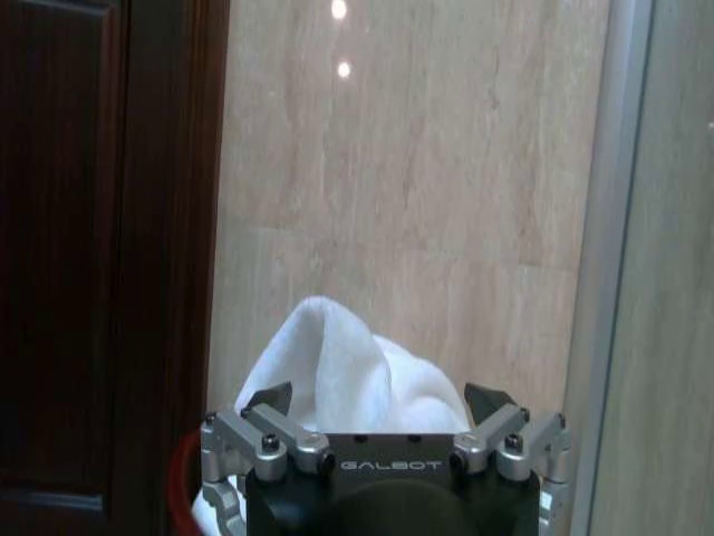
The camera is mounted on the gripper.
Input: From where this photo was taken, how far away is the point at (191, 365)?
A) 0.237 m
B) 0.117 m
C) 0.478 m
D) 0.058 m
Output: C
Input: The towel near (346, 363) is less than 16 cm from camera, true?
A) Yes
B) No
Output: B
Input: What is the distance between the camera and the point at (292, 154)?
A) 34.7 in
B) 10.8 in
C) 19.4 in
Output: C
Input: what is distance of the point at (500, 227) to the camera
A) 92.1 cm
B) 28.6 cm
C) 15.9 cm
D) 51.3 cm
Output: D
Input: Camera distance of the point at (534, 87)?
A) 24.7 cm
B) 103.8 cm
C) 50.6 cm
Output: C
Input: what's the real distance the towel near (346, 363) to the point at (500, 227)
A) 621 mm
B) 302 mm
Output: B
